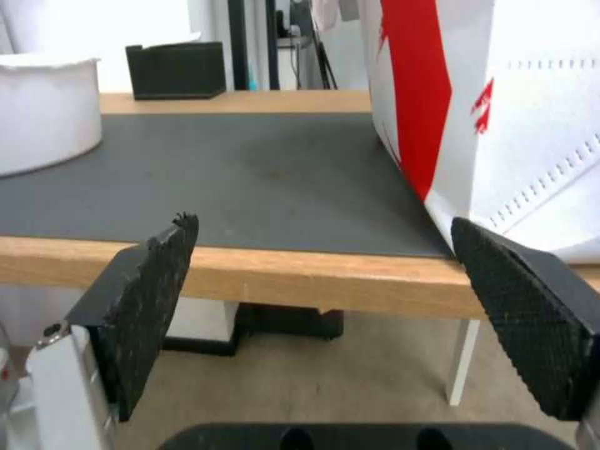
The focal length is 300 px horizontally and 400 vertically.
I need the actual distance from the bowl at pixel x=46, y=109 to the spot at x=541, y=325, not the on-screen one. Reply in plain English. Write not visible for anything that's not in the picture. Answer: Somewhere around 476 millimetres.
